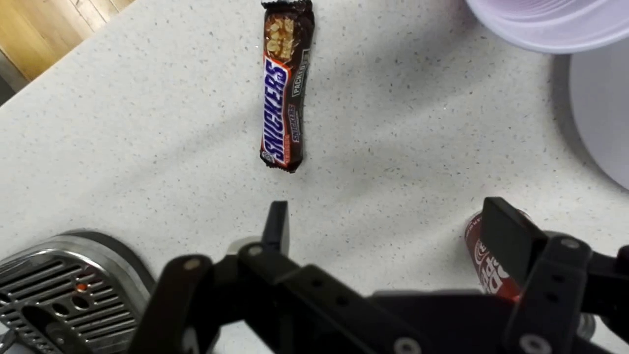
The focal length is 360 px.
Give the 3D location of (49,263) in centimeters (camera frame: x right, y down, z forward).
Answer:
(-27.7, 9.4, 37.1)

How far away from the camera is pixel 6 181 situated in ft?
1.20

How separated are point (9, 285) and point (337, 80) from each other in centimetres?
42.1

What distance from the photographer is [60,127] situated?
0.33 m

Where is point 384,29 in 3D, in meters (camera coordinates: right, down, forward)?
(0.047, -0.102, 0.254)

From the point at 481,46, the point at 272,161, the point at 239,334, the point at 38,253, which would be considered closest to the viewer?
the point at 481,46

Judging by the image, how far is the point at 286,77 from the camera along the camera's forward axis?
252 millimetres

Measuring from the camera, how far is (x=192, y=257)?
109mm

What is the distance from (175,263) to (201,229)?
270 mm

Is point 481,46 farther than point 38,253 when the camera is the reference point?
No

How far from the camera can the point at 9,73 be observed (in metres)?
1.27

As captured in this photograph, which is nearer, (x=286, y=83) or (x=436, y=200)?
(x=286, y=83)

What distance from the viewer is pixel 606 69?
0.24 meters

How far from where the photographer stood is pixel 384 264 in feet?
1.16

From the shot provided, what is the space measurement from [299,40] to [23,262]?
14.63 inches

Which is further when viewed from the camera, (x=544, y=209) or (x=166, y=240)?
(x=166, y=240)

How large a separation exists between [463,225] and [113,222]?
0.35m

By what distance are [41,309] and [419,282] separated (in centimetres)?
42.4

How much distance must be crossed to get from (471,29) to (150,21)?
0.23m

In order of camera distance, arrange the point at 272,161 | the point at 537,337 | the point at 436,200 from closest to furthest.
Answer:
1. the point at 537,337
2. the point at 272,161
3. the point at 436,200

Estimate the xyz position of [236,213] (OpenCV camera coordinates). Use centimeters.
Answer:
(-7.9, 3.9, 34.8)

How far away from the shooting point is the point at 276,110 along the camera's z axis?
0.26m

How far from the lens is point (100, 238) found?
37.9cm
